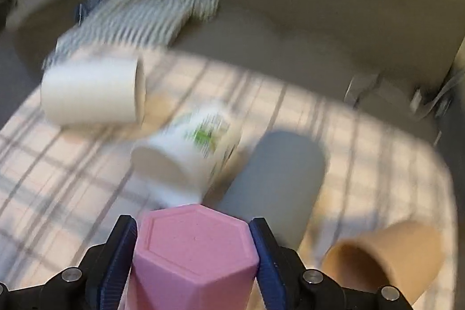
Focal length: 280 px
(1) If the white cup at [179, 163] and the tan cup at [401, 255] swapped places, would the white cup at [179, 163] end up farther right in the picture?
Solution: yes
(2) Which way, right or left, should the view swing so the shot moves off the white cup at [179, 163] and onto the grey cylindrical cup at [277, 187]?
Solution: right
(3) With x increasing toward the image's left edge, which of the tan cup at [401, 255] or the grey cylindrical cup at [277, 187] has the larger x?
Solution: the grey cylindrical cup
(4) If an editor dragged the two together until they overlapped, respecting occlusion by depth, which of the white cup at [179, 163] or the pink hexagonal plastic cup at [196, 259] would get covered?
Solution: the white cup
